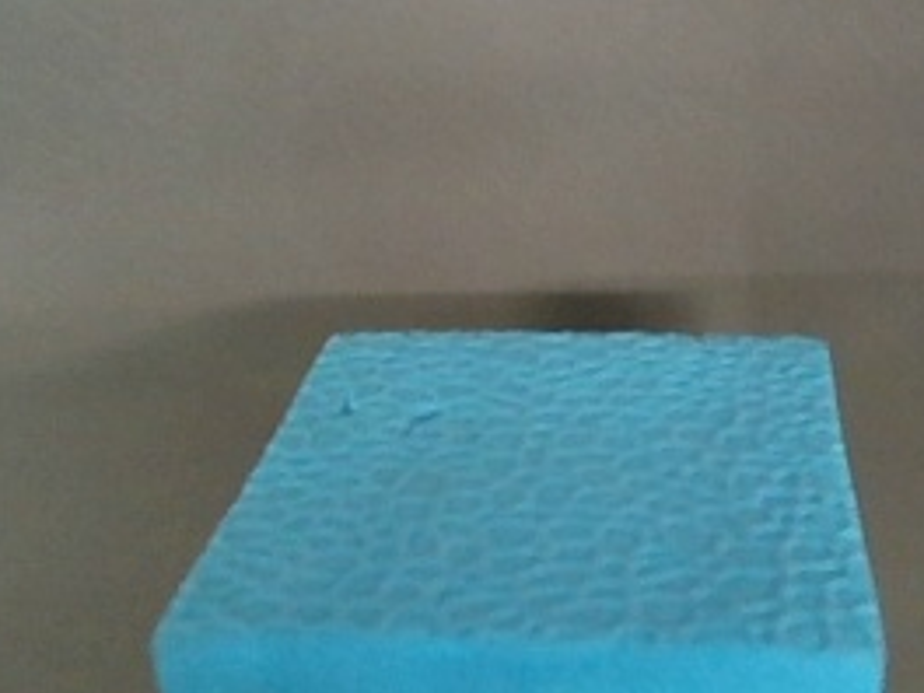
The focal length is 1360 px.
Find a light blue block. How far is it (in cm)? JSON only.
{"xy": [519, 645], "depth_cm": 10.6}
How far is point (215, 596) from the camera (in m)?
0.111
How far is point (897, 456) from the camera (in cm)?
20.3
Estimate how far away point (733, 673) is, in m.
0.106
